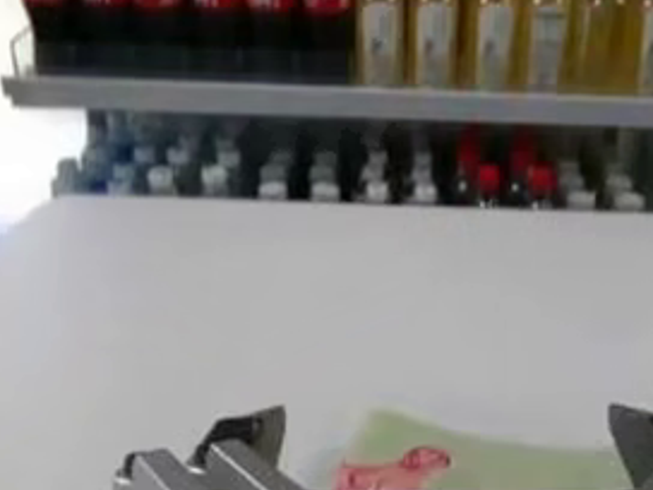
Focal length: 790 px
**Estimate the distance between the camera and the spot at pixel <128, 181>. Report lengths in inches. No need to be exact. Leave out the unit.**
45

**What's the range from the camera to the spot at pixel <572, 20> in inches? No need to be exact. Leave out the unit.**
39

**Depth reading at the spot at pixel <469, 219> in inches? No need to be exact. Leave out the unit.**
20

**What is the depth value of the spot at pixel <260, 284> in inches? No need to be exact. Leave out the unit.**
18

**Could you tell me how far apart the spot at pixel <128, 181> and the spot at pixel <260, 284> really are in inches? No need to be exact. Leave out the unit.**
29

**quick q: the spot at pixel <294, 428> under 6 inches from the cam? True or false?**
False

